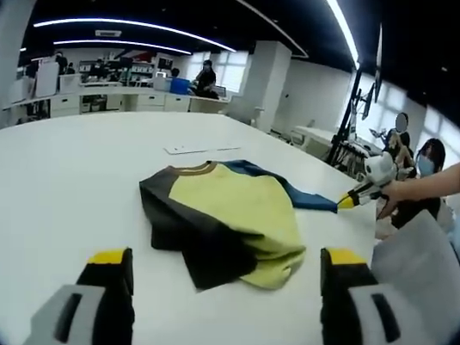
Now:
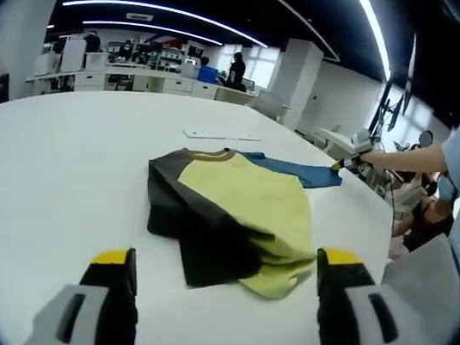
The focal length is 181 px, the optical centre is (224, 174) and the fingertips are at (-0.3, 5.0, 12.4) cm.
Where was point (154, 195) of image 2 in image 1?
[152, 215]
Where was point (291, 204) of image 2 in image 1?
[275, 204]
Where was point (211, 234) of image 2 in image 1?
[208, 242]
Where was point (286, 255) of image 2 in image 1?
[277, 250]
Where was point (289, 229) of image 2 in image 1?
[276, 227]
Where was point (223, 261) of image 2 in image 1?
[222, 264]
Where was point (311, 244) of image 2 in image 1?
[299, 238]
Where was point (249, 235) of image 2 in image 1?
[242, 238]
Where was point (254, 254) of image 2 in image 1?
[248, 253]
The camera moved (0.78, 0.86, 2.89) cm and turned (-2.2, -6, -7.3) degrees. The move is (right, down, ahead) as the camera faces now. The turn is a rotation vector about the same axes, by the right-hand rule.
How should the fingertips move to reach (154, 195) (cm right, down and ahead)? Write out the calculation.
Match in image 1: (152, 215)
Lens distortion: too large to triangulate
Depth ≈ 23.2 cm
Right of the camera ≈ -9.6 cm
Down from the camera ≈ 2.9 cm
From the fingertips = (right, down, depth) − fingertips = (-9.6, 2.9, 23.2) − (-0.3, 5.0, 12.4) = (-9.3, -2.1, 10.8) cm
Between the fingers? no
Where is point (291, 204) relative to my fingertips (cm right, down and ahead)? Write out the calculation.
Match in image 1: (275, 204)
Lens distortion: small
With the camera's turn undone = (275, 204) rotated by (2.2, 6, 7.3) degrees = (292, 205)
Shift in x = 292 − 291 = 1 px, too small to triangulate
Depth ≈ 33.3 cm
Right of the camera ≈ 13.1 cm
Down from the camera ≈ 5.8 cm
From the fingertips = (right, down, depth) − fingertips = (13.1, 5.8, 33.3) − (-0.3, 5.0, 12.4) = (13.4, 0.8, 20.9) cm
Between the fingers? no
